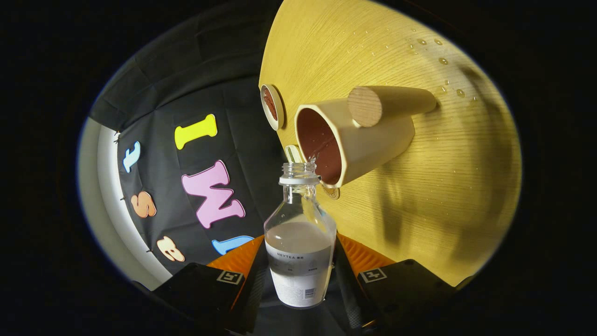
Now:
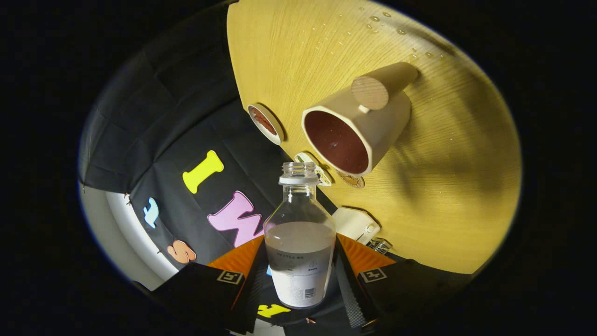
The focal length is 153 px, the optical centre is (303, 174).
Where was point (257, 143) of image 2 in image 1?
[256, 121]
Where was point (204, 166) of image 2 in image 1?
[198, 127]
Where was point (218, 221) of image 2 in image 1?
[190, 184]
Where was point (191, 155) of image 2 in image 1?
[192, 113]
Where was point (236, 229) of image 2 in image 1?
[204, 197]
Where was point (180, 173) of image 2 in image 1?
[174, 126]
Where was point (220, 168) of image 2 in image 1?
[213, 133]
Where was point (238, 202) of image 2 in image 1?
[216, 171]
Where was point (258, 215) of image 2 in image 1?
[231, 191]
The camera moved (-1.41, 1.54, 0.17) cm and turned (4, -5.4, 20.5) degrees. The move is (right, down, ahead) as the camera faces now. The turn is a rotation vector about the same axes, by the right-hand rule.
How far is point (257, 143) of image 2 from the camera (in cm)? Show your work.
Match in image 1: (256, 121)
Lens distortion: too large to triangulate
Estimated depth: about 82.2 cm
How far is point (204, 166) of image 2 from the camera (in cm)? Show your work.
Match in image 1: (198, 127)
Lens distortion: too large to triangulate
Estimated depth: about 76.5 cm
